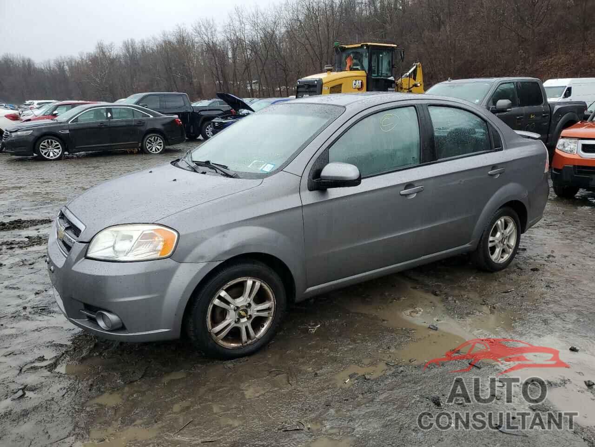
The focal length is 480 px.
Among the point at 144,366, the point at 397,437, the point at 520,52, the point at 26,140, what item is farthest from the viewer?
the point at 520,52

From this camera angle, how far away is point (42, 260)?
17.3 feet

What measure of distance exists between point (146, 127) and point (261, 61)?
4086 cm

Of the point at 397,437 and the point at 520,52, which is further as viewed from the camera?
the point at 520,52

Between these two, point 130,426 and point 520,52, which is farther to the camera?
point 520,52

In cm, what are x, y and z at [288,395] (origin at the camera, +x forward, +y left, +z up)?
(285, 5, -102)

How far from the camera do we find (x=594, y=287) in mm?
4344

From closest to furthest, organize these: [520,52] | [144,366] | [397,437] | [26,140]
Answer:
[397,437] < [144,366] < [26,140] < [520,52]

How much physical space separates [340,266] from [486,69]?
4024 cm

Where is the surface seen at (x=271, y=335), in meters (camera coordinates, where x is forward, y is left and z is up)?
(3.35, 0.18, -0.78)

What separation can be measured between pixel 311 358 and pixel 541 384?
1.42m

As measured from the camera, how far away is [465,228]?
14.0 ft

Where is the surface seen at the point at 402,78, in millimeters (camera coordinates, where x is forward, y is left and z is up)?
(16984, -3708, 5099)

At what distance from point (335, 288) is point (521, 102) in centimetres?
837

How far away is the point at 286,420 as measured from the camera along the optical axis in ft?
8.66

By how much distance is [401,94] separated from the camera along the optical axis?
4141mm

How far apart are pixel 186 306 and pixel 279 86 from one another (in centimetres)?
5003

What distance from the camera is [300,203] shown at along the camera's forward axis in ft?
10.8

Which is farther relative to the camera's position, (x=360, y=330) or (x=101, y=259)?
(x=360, y=330)

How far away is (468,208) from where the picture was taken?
423 centimetres

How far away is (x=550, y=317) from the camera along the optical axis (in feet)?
12.5

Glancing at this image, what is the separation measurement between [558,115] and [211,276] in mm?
10475

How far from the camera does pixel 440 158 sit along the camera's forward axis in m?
4.07
